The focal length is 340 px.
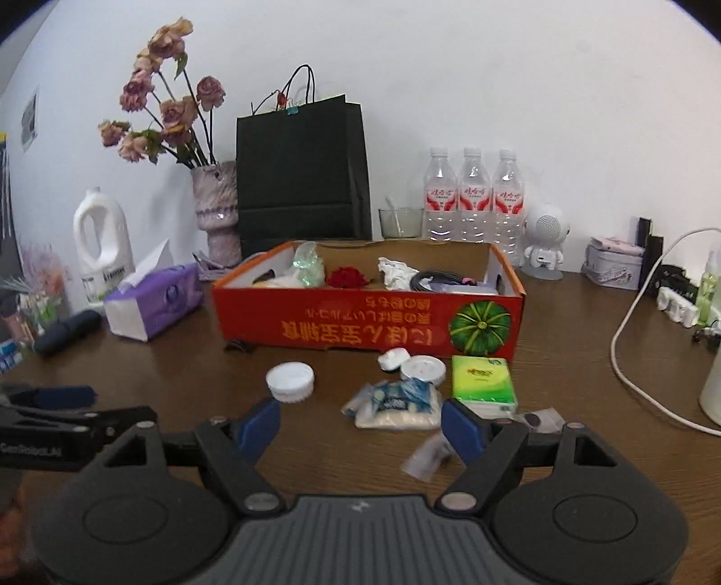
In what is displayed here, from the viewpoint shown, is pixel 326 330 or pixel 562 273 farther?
pixel 562 273

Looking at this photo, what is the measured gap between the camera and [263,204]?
1.968 feet

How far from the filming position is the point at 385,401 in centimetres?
24.4

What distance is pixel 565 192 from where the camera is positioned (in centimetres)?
51.5

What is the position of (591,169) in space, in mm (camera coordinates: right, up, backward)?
(434, 292, -476)

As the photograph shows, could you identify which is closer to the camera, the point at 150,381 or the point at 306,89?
the point at 150,381

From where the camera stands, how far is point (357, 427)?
243 mm

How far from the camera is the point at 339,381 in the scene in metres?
0.30

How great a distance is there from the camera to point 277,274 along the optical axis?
1.602 ft

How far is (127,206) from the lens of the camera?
87.6 cm

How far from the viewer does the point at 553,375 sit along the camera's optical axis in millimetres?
280

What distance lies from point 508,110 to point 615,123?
0.22 meters

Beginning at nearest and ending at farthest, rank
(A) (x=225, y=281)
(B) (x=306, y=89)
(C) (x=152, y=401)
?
(C) (x=152, y=401) → (A) (x=225, y=281) → (B) (x=306, y=89)

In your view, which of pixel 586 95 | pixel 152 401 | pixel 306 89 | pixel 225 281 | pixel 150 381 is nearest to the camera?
pixel 152 401

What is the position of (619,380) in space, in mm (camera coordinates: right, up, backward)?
(255, -56, -257)

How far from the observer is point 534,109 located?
466mm

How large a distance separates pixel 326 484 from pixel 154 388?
0.22m

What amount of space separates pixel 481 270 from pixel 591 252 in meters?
0.26

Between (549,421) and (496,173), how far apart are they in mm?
474

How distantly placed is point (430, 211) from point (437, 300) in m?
0.34

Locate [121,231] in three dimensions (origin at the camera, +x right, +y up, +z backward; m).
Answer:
(-0.448, 0.171, -0.487)

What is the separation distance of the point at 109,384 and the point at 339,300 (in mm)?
282

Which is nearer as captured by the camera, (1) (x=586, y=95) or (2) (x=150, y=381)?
(2) (x=150, y=381)
